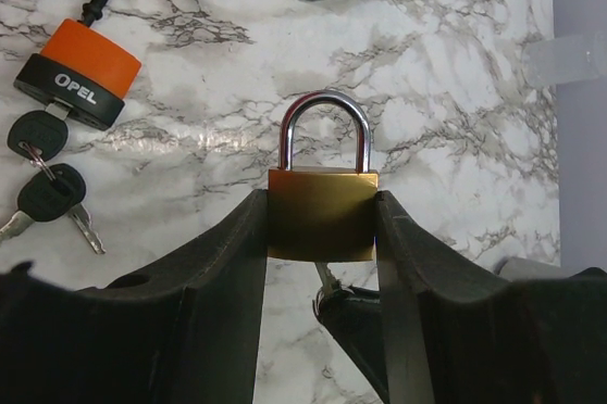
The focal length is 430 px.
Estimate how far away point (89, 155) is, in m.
0.231
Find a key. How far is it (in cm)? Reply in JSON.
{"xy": [41, 129], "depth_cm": 20.3}
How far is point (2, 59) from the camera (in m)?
0.207
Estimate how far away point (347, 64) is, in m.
0.367
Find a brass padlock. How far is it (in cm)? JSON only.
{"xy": [320, 207], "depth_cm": 14.1}
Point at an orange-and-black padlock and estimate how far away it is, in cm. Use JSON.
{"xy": [83, 72], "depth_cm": 21.1}
